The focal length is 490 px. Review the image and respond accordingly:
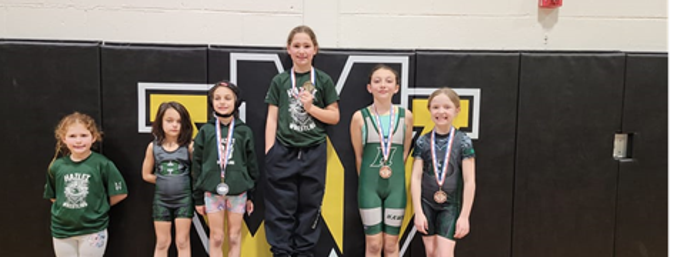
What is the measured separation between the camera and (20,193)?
3.18 m

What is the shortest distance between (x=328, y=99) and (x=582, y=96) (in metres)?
1.75

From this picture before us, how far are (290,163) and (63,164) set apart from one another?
138 cm

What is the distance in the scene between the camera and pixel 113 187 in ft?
9.90

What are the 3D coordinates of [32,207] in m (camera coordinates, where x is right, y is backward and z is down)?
(-2.04, -3.19, 0.53)

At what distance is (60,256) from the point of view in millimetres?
2927

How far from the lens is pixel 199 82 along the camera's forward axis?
3.23 meters

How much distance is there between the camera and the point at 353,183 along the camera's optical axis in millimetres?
3305

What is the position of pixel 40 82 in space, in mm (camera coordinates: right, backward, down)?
(-1942, -3184, -303)

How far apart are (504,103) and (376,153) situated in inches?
39.2

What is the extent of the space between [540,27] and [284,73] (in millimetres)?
1864

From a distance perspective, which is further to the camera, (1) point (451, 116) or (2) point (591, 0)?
(2) point (591, 0)

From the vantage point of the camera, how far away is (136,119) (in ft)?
10.5

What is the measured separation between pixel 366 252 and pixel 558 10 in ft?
7.15

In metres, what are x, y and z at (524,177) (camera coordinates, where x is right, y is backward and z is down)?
(1.27, -3.39, 0.34)

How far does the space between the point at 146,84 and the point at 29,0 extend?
41.7 inches

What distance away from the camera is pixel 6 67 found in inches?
125

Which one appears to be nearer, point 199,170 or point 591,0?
point 199,170

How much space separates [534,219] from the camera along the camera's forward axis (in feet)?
11.2

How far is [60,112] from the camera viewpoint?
10.5 feet

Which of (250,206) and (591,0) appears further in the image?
(591,0)
